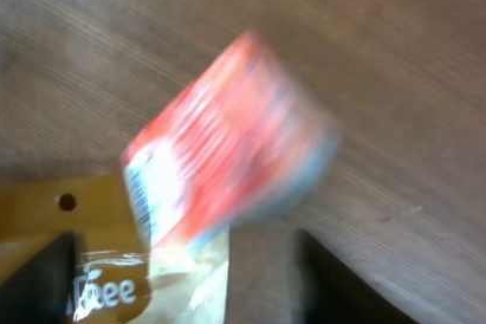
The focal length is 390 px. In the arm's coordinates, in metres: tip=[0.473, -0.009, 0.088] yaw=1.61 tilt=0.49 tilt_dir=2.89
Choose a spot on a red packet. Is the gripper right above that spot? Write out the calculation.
Red packet: at (226, 160)
Going straight down, the gripper lands at: (154, 183)
Error right in the picture ≈ 0.037 m
Error up in the picture ≈ 0.012 m
Picture right, in the arm's axes = (cos(yaw), sin(yaw)) = (cos(1.61), sin(1.61)) = (-0.039, 0.999)
Picture up, in the arm's axes = (-sin(yaw), cos(yaw)) = (-0.999, -0.039)
Move = error right · picture right + error up · picture up = 0.037 · (-0.039, 0.999) + 0.012 · (-0.999, -0.039) = (-0.013, 0.036) m
New position = tip + move = (0.473, -0.009) + (-0.013, 0.036) = (0.460, 0.027) m
Distance to move = √((-0.013)² + 0.036²) = 0.038 m
Lined up (within 0.02 m)? 0.038 ≥ 0.02, so no
